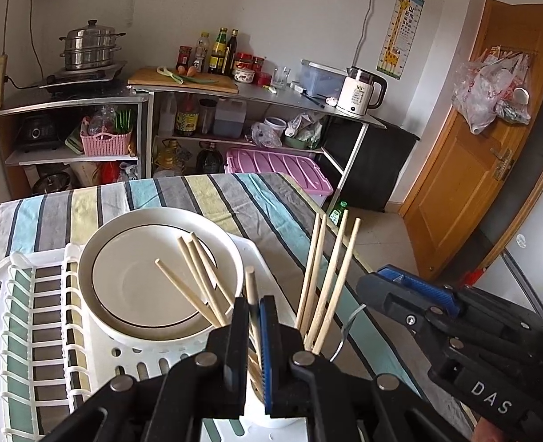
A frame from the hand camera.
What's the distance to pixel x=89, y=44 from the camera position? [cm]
Estimated at 75.1 centimetres.

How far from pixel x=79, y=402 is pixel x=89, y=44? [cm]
120.4 centimetres

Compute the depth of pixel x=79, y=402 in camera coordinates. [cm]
It's about 15.8 centimetres away.

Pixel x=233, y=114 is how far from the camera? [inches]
Roughly 53.1 inches.

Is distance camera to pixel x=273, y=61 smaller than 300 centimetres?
yes

